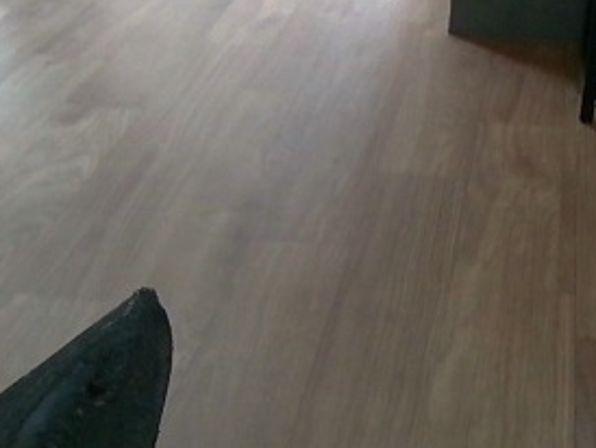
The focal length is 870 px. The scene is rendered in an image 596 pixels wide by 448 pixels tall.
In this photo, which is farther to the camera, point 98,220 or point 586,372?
point 98,220

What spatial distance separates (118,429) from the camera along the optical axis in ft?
0.300

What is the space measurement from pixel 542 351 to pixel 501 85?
49.5 centimetres

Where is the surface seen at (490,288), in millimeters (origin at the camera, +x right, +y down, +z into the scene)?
(183, 61, 818)

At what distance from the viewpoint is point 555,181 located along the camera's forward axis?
95.1 centimetres

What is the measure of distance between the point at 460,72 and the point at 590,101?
0.642ft

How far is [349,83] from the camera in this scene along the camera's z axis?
116.1cm

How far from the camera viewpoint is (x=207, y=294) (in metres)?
0.838

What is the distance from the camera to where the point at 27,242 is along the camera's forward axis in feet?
3.020

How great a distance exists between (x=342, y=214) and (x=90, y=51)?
21.43 inches

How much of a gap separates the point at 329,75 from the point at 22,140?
1.288ft

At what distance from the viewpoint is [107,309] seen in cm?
83.5

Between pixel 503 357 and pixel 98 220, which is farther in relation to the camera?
pixel 98 220

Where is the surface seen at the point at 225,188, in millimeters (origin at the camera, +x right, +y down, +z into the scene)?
(-77, -41, 975)

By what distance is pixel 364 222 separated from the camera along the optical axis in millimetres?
909

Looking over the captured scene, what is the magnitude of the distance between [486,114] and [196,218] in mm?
393

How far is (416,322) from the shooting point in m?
0.790

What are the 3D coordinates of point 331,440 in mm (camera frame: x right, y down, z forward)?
(29, 168, 702)

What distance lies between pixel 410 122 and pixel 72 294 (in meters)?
0.449

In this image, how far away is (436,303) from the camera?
2.652 ft
